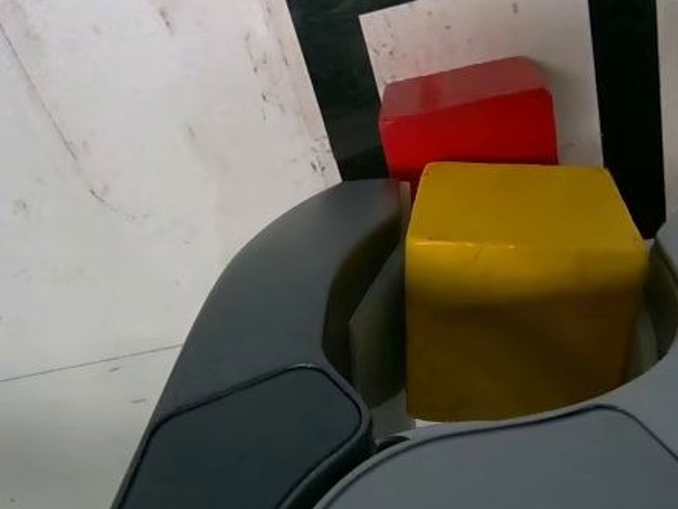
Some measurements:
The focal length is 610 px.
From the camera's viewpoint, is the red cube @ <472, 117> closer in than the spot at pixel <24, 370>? Yes
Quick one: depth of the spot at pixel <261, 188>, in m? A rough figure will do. Its depth is about 0.19 meters.
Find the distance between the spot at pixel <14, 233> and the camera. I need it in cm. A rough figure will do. Its depth is about 21 centimeters.
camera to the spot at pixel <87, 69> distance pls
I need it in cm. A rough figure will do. About 18 centimeters.
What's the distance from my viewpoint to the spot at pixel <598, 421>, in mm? That's 61 millimeters.
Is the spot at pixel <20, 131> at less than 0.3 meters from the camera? Yes
